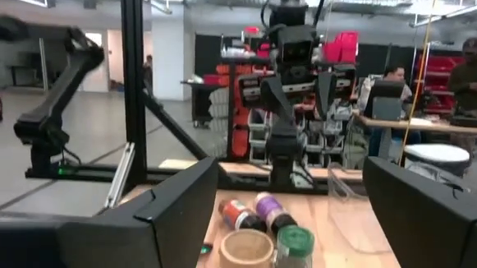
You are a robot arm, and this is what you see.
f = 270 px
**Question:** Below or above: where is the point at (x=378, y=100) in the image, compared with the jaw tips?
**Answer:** above

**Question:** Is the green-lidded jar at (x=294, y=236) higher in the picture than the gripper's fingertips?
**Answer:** no

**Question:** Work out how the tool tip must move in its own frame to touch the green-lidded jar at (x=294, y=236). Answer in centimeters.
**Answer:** right 2.5 cm / down 18.4 cm / forward 15.2 cm

